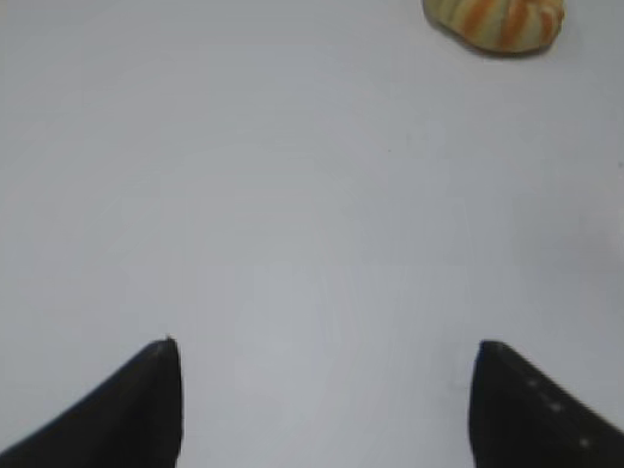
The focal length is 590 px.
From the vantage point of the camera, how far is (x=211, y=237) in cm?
36.5

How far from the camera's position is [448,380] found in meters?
0.319

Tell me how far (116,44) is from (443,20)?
0.245 m

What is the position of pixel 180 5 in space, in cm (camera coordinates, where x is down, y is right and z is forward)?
(-18.0, -10.4, 46.4)

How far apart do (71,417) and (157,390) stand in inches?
0.70

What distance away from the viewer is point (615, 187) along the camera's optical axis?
37.6 cm

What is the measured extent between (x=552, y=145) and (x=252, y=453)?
27.2cm

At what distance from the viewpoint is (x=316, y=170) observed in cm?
38.8

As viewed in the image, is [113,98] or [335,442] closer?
[335,442]

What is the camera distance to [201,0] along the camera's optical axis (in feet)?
1.532

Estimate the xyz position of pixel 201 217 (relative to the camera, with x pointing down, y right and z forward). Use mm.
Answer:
(-11, -70, 372)

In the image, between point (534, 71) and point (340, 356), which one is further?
point (534, 71)

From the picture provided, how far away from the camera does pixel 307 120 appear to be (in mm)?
408

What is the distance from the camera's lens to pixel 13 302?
34.7cm

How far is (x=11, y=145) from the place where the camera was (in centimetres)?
40.1

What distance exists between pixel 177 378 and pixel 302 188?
27.1 centimetres

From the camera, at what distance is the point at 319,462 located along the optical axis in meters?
0.301

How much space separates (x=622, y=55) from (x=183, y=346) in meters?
0.368

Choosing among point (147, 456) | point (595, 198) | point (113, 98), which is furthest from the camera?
point (113, 98)

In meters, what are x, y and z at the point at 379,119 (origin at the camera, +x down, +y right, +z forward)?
(-0.080, 0.047, 0.407)

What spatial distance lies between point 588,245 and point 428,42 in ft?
0.626

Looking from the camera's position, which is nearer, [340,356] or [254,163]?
[340,356]

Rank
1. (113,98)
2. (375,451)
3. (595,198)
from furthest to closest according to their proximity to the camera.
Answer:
1. (113,98)
2. (595,198)
3. (375,451)
